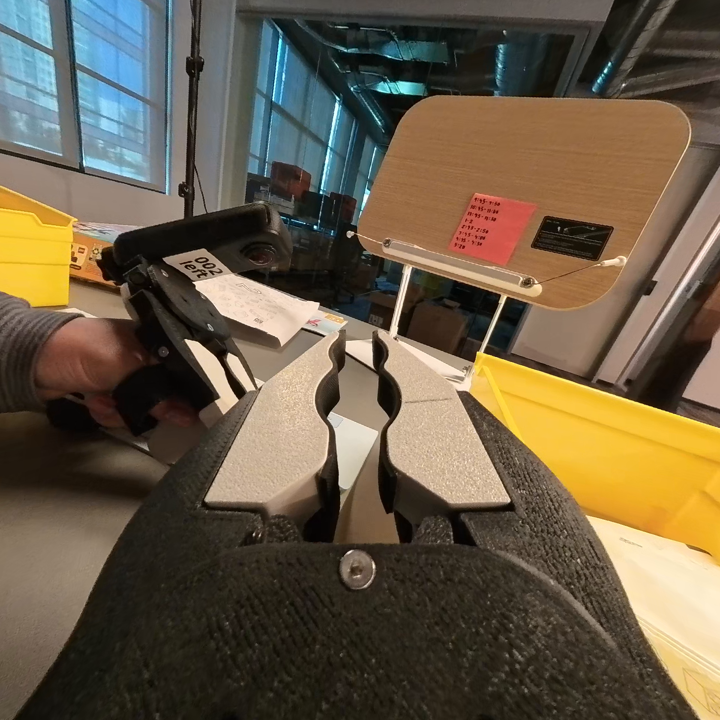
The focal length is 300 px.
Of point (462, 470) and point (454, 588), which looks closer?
point (454, 588)

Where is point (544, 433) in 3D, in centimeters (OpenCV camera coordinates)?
(15.7, 6.2, 25.6)

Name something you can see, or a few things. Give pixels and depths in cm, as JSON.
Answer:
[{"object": "wooden book stand", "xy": [526, 195], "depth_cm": 36.7}, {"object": "white paper parts bag", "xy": [253, 308], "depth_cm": 44.3}]

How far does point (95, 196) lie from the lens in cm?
252.3

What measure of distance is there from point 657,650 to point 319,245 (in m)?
4.890

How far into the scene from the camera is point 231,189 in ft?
10.754

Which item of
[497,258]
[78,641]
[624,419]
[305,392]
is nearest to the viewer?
[78,641]

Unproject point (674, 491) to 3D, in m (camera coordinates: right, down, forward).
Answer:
(0.253, 0.106, 0.243)

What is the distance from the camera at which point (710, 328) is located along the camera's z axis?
2.020m

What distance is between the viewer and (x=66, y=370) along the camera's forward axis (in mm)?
174

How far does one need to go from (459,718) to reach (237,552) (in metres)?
0.038

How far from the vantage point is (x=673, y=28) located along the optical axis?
2.130 metres

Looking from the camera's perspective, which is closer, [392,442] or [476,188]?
[392,442]

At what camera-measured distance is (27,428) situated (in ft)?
0.637

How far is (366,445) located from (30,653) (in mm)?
203

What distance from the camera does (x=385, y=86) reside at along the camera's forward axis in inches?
151.47

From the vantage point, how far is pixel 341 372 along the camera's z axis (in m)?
0.389

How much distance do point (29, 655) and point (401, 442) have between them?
15.7 centimetres
